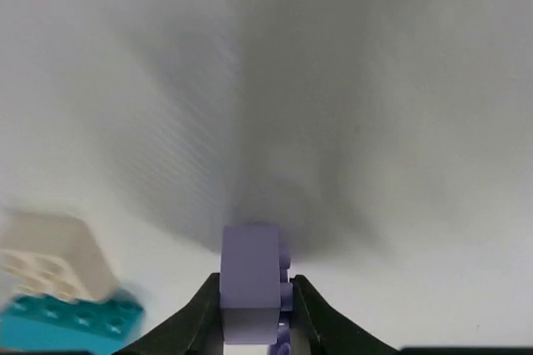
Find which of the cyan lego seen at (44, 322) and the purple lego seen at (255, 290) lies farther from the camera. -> The cyan lego.
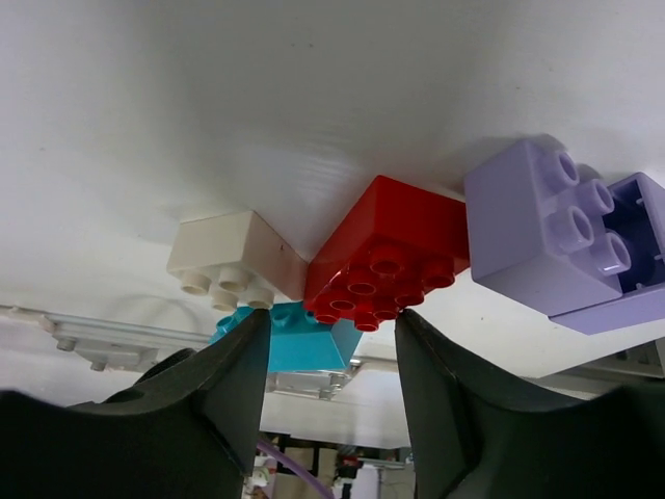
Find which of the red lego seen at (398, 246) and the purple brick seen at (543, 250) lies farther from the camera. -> The red lego.
